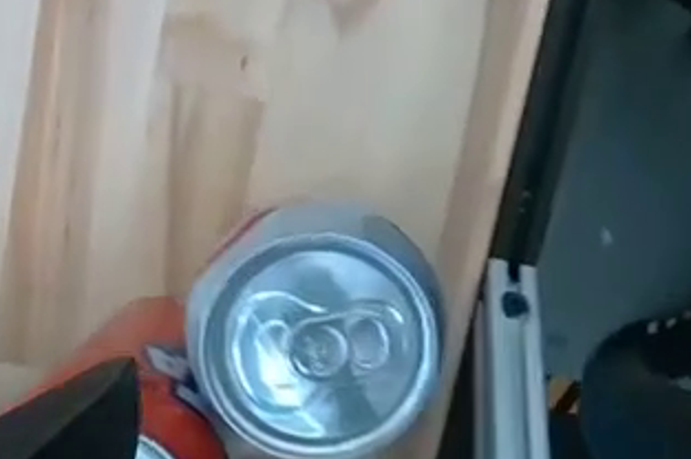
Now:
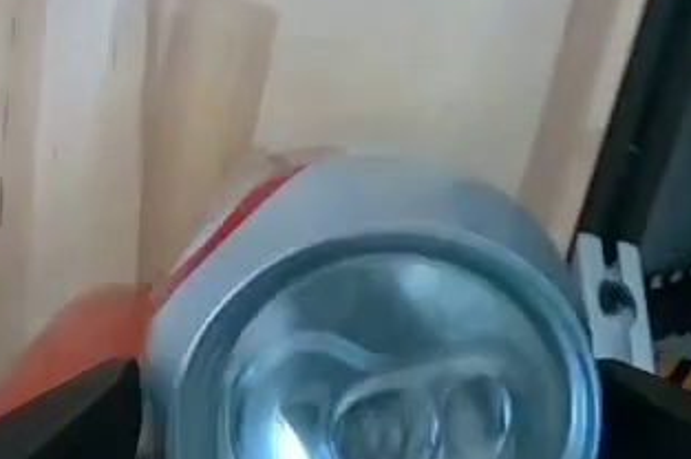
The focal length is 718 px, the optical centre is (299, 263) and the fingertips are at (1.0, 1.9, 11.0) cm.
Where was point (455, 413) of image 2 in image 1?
[358, 341]
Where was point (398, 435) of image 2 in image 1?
[325, 353]
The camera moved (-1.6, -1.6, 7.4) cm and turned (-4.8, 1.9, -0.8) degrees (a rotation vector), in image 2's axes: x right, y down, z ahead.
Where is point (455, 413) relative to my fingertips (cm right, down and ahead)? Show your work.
Match in image 1: (358, 341)
Lens distortion: small
Corrected for the turn = (358, 341) rotated by (4.8, -1.9, 0.8) degrees = (333, 281)
Shift in y = 281 - 413 = -132 px
Pixels from centre = 281 - 263 = 18 px
Depth = (focal length * move down - pixels from centre * move ahead) / shift = (718 * (-1.6) - 18 * 7.4) / (-132) = (-1148.8 - 133.2) / (-132) = -1282 / (-132) = 9.7 cm
Right of the camera = (x - centre x) * depth / focal length = (455 - 299) * 9.7 / 718 = 2.1 cm
Down from the camera = (y - centre y) * depth / focal length = (413 - 263) * 9.7 / 718 = 2.0 cm
Offset = (right, down, depth) - fingertips = (2.1, 2.0, 9.7) - (1.0, 1.9, 11.0) = (1.1, 0.1, -1.3) cm
Between the fingers? yes
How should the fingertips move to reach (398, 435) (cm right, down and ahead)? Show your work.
Match in image 1: (325, 353)
Lens distortion: small
Corrected for the turn = (325, 353) rotated by (4.8, -1.9, 0.8) degrees = (300, 293)
Shift in y = 293 - 435 = -142 px
Pixels from centre = 293 - 263 = 30 px
Depth = (focal length * move down - pixels from centre * move ahead) / shift = (718 * (-1.6) - 30 * 7.4) / (-142) = (-1148.8 - 222) / (-142) = -1370.8 / (-142) = 9.7 cm
Right of the camera = (x - centre x) * depth / focal length = (398 - 299) * 9.7 / 718 = 1.3 cm
Down from the camera = (y - centre y) * depth / focal length = (435 - 263) * 9.7 / 718 = 2.3 cm
Offset = (right, down, depth) - fingertips = (1.3, 2.3, 9.7) - (1.0, 1.9, 11.0) = (0.3, 0.4, -1.3) cm
Between the fingers? yes
